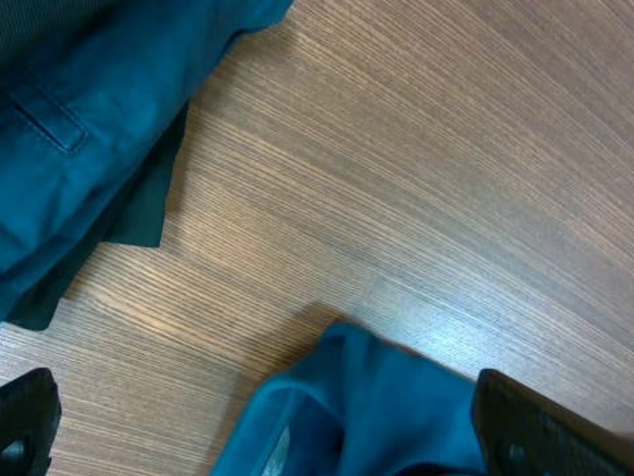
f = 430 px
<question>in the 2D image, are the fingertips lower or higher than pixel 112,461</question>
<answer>higher</answer>
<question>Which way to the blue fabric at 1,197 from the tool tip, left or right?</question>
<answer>left</answer>
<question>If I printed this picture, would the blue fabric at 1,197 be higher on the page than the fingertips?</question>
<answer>yes</answer>
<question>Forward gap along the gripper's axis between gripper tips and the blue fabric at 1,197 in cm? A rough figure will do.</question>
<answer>8</answer>
